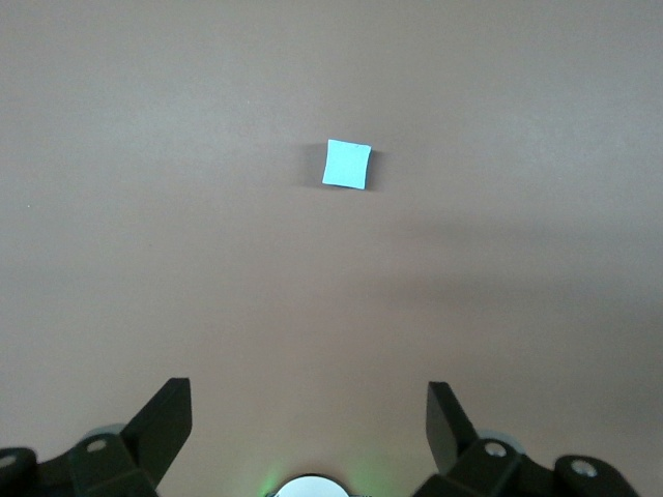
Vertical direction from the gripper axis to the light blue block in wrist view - Up
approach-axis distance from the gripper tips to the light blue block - 39.0 cm
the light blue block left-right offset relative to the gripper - 2.5 cm to the right
